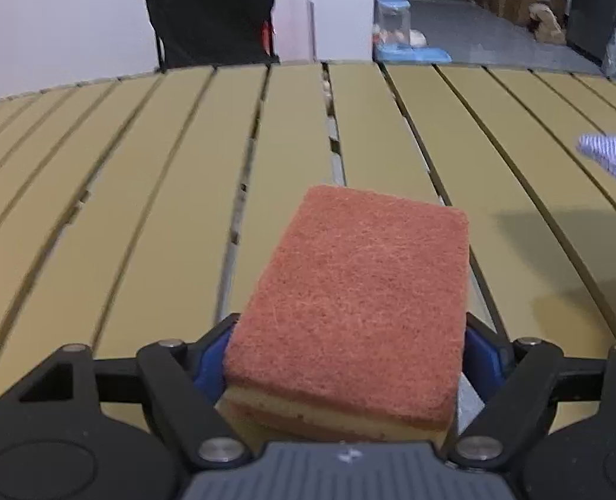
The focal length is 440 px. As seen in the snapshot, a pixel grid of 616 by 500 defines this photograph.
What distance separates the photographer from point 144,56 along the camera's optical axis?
1535mm

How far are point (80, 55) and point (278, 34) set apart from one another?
0.83m

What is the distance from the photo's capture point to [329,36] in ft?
4.98

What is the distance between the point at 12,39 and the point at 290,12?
122.4 cm

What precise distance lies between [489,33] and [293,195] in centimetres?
295.6

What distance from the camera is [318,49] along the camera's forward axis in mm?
1550

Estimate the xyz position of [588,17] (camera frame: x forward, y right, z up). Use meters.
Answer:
(2.047, 1.719, 1.428)

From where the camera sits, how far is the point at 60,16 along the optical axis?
139.1 centimetres

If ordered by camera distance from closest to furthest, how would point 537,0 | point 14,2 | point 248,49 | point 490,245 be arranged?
point 490,245, point 248,49, point 14,2, point 537,0

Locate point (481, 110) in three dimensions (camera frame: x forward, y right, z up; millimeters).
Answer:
(347, 149, 120)

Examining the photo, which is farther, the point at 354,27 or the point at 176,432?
the point at 354,27

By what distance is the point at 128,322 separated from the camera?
0.629ft

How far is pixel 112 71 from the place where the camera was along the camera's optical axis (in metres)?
1.56

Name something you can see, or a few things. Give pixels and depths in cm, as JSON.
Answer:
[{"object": "tabletop", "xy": [118, 185], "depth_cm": 28.3}, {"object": "sponge", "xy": [355, 292], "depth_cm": 13.2}]

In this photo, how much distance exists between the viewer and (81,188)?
0.28 meters

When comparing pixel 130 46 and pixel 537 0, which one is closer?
pixel 130 46

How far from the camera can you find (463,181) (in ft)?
0.87

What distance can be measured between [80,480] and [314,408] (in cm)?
7.0
